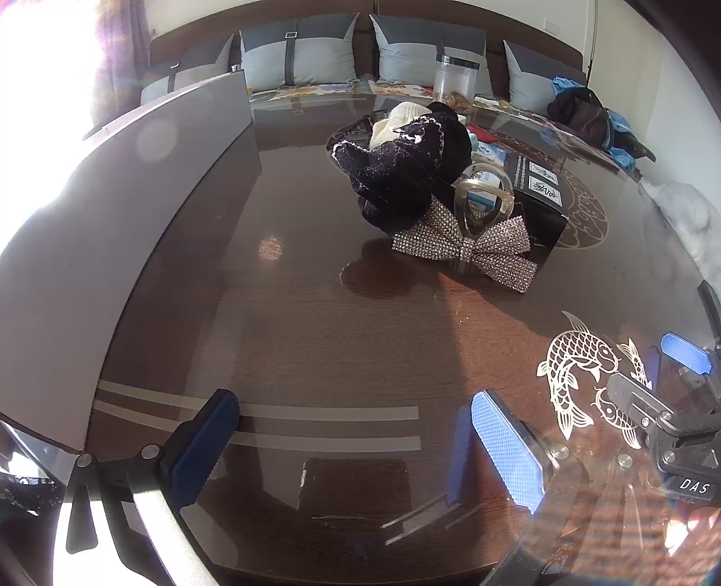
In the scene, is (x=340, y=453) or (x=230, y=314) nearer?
(x=340, y=453)

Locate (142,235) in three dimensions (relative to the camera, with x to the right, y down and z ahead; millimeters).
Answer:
(-158, -57, 157)

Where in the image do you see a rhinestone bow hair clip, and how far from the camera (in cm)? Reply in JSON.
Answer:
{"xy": [468, 246], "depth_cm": 13.2}

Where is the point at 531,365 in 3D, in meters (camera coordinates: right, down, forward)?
(0.089, 0.027, 0.118)

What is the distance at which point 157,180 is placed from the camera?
0.169 metres

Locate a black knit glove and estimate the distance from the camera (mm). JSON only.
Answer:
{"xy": [400, 180], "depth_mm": 121}

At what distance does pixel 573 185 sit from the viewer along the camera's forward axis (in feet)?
0.823

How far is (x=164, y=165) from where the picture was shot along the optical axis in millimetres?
174

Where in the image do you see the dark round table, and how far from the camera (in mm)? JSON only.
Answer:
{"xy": [315, 343], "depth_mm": 127}

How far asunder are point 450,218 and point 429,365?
0.077m

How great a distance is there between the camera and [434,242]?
0.144 m

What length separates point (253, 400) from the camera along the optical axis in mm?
111

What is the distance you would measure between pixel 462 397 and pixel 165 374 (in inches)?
5.67

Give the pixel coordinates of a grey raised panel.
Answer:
(112, 203)

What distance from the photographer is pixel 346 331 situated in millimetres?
131

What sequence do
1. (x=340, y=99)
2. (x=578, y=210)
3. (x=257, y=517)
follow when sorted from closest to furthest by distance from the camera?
1. (x=257, y=517)
2. (x=578, y=210)
3. (x=340, y=99)

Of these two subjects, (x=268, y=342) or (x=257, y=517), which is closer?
(x=257, y=517)

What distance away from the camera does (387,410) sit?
109mm

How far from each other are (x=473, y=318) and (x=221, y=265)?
15.1 cm

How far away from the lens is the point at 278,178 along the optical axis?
223mm

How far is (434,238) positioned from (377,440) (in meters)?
0.106
